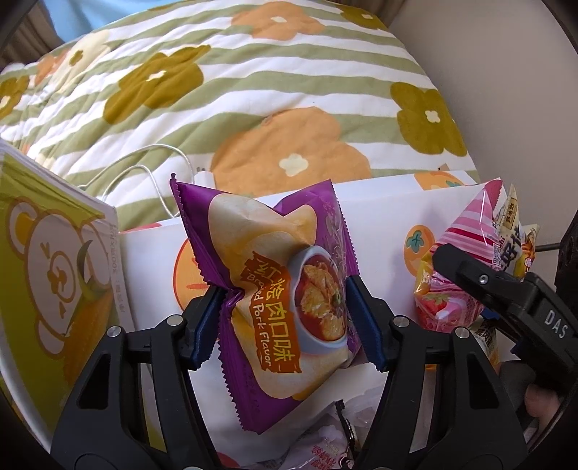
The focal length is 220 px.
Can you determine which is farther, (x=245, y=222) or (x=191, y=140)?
(x=191, y=140)

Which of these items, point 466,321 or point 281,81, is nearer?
point 466,321

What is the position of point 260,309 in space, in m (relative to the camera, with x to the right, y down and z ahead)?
(-0.011, 0.033, 0.079)

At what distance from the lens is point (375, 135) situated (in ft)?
1.413

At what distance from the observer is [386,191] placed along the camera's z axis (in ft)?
0.643

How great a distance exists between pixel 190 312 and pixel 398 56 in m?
0.851

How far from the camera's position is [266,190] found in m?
0.366

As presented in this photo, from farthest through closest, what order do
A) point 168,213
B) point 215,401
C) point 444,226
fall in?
point 168,213 → point 444,226 → point 215,401

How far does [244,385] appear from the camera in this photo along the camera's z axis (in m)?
0.075

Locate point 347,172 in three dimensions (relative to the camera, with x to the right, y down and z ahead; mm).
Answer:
(109, -92, 398)

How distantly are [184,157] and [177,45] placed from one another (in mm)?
404

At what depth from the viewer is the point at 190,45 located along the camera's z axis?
1.351 feet

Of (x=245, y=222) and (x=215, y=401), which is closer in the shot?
(x=245, y=222)

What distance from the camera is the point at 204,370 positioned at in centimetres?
12.7

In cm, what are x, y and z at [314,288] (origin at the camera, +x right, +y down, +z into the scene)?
(0.9, 2.4, 7.8)

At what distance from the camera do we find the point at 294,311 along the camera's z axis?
0.074 meters

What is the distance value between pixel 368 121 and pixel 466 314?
447 millimetres

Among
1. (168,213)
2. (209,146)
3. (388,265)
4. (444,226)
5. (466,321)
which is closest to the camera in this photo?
(466,321)

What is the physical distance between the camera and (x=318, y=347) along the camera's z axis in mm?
72

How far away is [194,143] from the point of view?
13.47 inches

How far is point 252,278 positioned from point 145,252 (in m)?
0.106

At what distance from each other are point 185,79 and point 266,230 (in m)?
0.484

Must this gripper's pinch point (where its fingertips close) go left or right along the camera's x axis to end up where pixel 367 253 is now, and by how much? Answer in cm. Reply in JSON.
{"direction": "right", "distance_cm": 6.3}

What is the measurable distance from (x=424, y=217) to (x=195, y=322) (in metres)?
0.209

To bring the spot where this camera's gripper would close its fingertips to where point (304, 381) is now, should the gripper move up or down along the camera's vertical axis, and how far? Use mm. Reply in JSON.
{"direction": "down", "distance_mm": 27}

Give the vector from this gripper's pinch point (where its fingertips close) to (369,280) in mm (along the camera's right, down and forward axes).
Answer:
(65, 12, 35)

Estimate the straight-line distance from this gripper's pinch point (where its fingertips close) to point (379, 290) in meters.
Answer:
0.084
